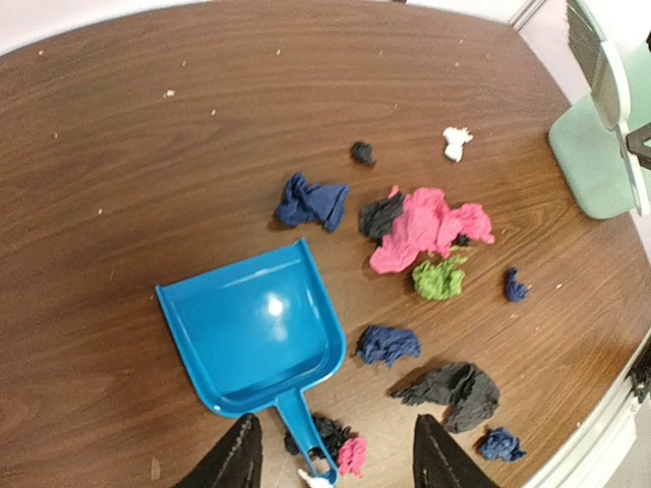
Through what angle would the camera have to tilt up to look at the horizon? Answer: approx. 65°
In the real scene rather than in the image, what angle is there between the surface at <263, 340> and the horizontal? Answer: approx. 0°
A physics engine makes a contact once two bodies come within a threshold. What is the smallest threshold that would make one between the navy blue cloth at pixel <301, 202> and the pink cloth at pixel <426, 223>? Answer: approx. 38 mm
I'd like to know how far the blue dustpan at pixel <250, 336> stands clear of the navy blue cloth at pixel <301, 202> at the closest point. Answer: approx. 12 mm
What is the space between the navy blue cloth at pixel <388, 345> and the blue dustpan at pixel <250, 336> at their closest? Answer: approx. 16 mm
